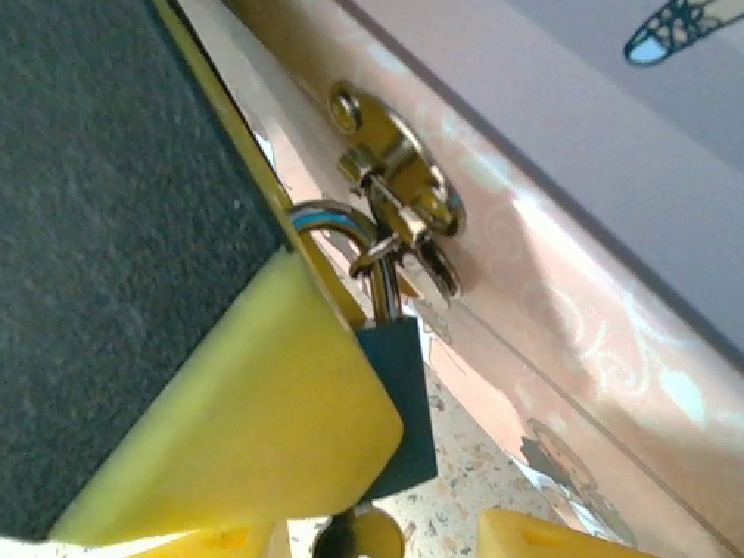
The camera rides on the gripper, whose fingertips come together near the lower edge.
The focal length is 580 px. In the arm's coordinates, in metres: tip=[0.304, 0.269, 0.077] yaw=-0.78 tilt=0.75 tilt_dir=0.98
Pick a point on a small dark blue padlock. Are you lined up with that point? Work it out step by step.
Small dark blue padlock: pixel (402, 385)
Where the gripper would land if lowered vertically: (423, 517)
Gap right in the image: about 0.006 m (measured in the arm's xy plane; from this camera angle, the point appears left of the landing spot)
Gap up in the image: about 0.023 m
Image right, in the arm's axes = (cos(yaw), sin(yaw)) = (cos(-0.78), sin(-0.78)) = (0.711, -0.703)
Image up, in the arm's axes = (-sin(yaw), cos(yaw)) = (0.703, 0.711)
Move = gap right * image right + gap up * image up = 0.006 * (0.711, -0.703) + 0.023 * (0.703, 0.711) = (0.020, 0.012) m
Target = tip + move = (0.304, 0.269) + (0.020, 0.012) = (0.324, 0.281) m
Distance to move = sqrt(0.020^2 + 0.012^2) = 0.023 m
Lined up (within 0.02 m)? 0.023 >= 0.02, so no
